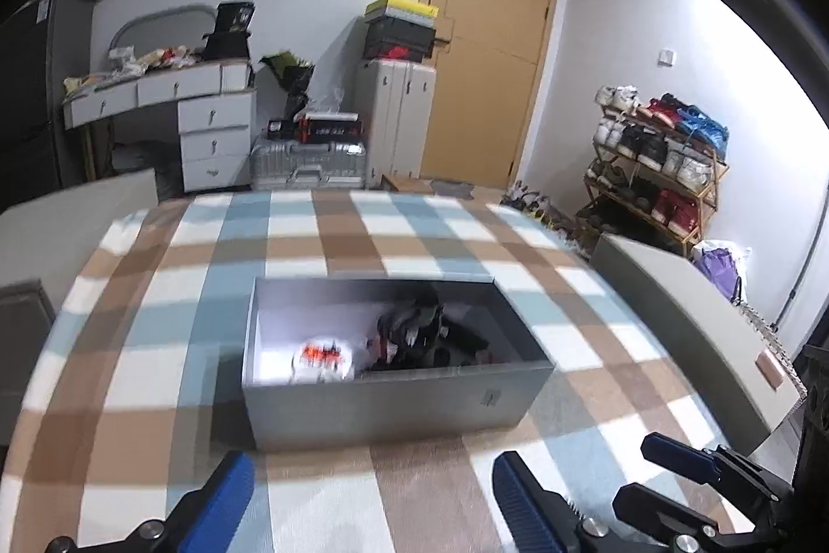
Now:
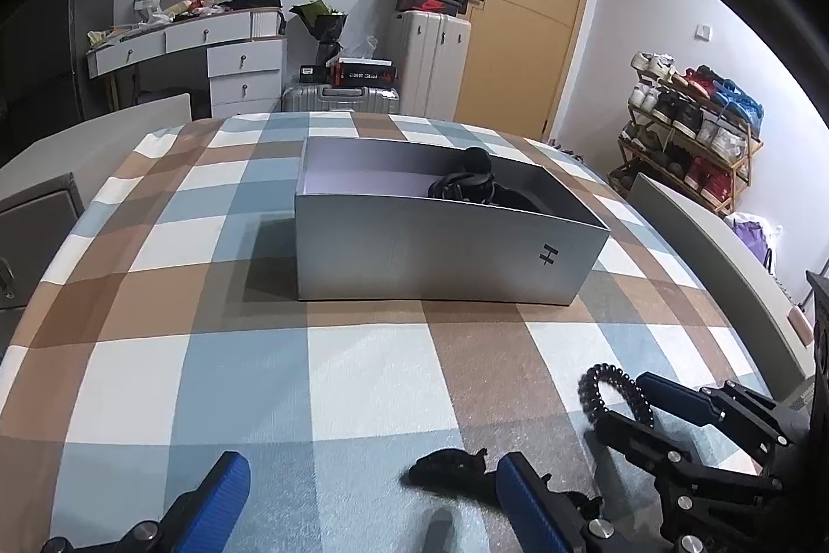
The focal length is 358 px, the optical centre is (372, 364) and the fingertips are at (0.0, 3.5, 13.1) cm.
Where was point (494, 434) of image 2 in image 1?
out of view
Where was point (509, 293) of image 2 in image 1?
[455, 429]
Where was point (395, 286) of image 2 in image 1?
[345, 438]
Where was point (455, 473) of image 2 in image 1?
out of view
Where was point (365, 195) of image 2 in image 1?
[309, 380]
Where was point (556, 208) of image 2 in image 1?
[506, 325]
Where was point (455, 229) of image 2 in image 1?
[396, 397]
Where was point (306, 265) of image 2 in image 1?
[260, 431]
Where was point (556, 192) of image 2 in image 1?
[505, 310]
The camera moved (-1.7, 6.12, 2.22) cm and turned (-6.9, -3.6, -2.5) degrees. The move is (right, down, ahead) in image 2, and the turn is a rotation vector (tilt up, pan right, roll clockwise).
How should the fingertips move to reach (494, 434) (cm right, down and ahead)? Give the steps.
Same point in image 1: out of view, so can't triangulate
Depth ≈ 15.3 cm
Right of the camera ≈ 5.5 cm
Down from the camera ≈ 3.2 cm
From the fingertips = (right, down, depth) - fingertips = (5.5, 3.2, 15.3) - (0.0, 3.5, 13.1) = (5.5, -0.3, 2.2) cm
Between the fingers? no
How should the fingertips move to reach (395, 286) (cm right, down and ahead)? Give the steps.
Same point in image 1: (345, 438)
Lens distortion: small
Without the rotation = (345, 438) rotated by (6.9, 3.6, 2.5) degrees = (366, 393)
Shift in y = 393 - 286 = 107 px
Pixels from centre = 393 - 364 = 29 px
Depth = (focal length × move down - pixels from centre × move ahead) / shift = (358 × 6.12 - 29 × 2.22) / 107 = (2190.96 - 64.38) / 107 = 2126.58 / 107 = 19.9 cm
Right of the camera = (x - centre x) × depth / focal length = (395 - 372) × 19.9 / 358 = 1.3 cm
Down from the camera = (y - centre y) × depth / focal length = (286 - 364) × 19.9 / 358 = -4.3 cm
From the fingertips = (right, down, depth) - fingertips = (1.3, -4.3, 19.9) - (0.0, 3.5, 13.1) = (1.3, -7.8, 6.8) cm
Between the fingers? no
